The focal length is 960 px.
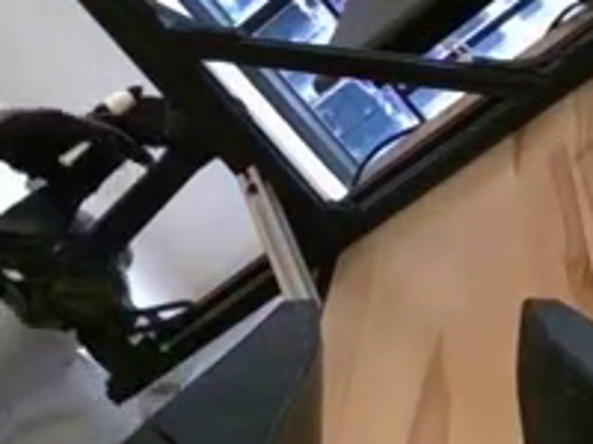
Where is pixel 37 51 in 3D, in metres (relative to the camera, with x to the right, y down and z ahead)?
(-0.738, -0.490, 2.774)

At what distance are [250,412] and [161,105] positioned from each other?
2.584 feet

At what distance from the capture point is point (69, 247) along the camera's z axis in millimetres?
851

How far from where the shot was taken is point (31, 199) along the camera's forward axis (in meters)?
0.840

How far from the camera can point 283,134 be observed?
0.847 metres

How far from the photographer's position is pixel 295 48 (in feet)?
2.548

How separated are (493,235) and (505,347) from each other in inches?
5.36

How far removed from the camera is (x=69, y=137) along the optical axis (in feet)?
2.740

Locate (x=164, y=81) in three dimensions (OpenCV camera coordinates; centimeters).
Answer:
(-10.7, -11.7, 79.7)

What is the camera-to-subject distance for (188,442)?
2.85 inches

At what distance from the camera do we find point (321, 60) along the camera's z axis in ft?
2.548

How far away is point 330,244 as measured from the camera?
0.845m

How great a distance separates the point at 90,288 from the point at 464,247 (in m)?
0.365

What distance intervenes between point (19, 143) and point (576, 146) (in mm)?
459

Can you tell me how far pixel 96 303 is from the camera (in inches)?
34.67

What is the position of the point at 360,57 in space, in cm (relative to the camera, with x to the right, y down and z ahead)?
(5.2, -13.3, 77.3)

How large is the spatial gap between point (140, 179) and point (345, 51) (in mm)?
218
